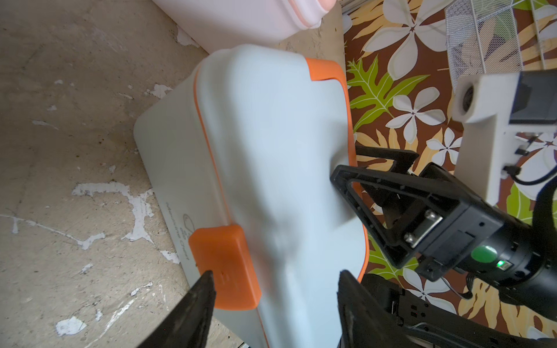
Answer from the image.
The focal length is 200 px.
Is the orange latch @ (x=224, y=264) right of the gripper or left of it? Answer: Left
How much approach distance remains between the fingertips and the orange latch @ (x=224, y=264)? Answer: 18 millimeters
